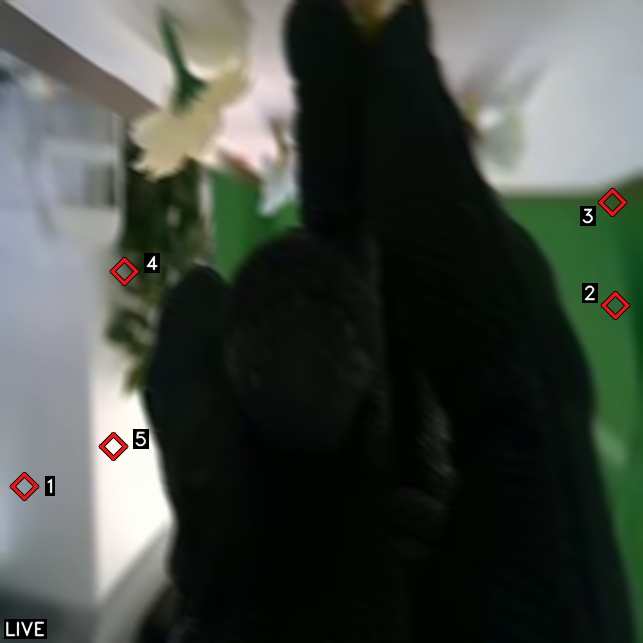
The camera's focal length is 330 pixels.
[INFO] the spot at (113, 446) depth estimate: 2.48 m
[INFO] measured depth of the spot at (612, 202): 1.06 m
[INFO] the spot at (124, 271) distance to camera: 2.49 m
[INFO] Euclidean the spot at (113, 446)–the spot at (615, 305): 3.02 m
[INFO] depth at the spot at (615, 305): 1.07 m
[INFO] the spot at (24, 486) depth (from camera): 2.39 m
